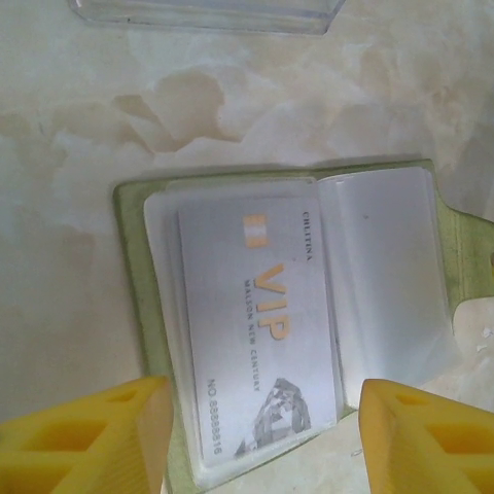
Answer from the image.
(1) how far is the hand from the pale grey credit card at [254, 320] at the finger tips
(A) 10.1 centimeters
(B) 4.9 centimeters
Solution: B
